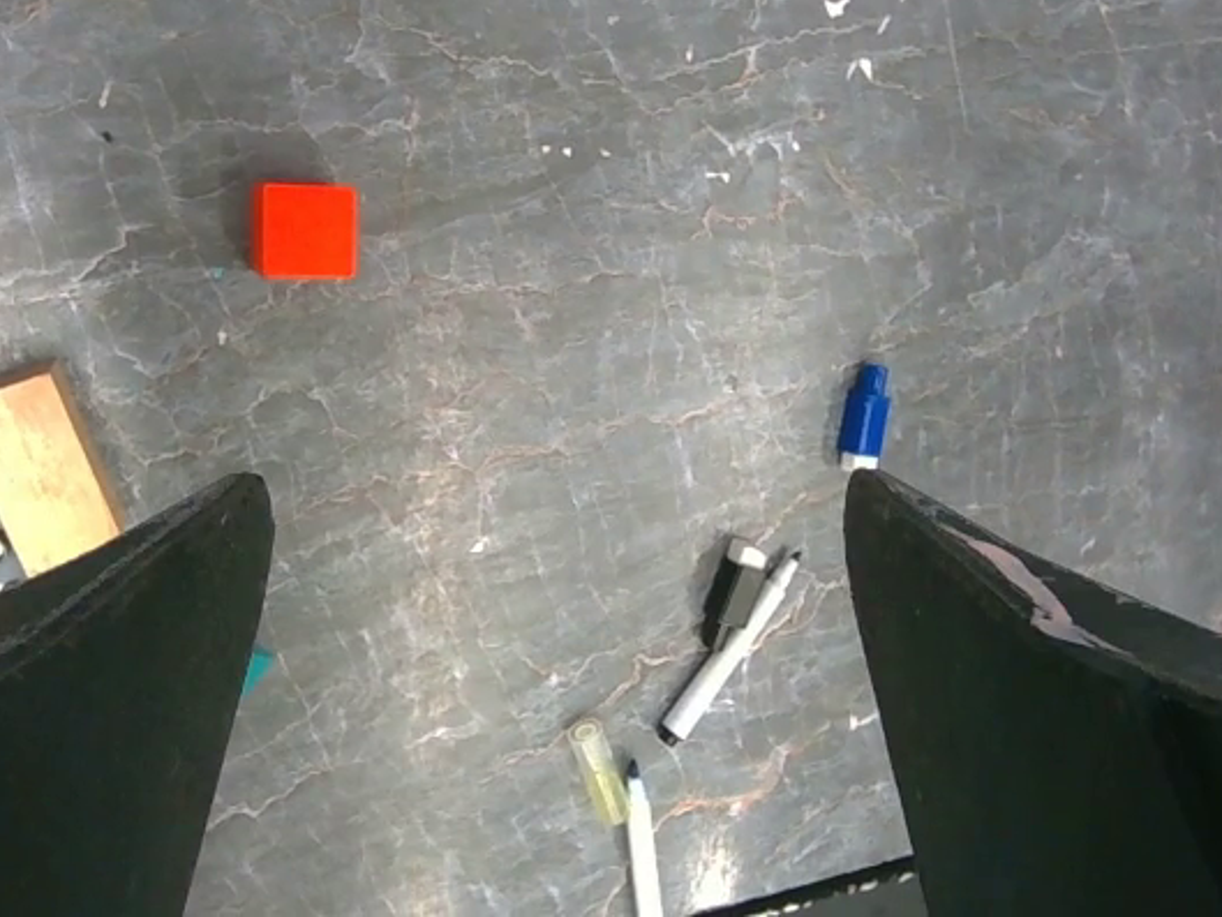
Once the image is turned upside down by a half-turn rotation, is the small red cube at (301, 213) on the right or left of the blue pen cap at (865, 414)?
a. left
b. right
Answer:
b
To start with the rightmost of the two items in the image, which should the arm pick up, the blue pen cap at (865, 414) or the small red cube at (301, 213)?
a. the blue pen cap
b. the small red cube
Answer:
a
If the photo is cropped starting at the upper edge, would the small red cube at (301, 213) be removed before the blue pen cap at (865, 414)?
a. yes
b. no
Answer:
a
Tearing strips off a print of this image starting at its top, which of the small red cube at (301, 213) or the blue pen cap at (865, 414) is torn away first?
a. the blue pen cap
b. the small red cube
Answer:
b
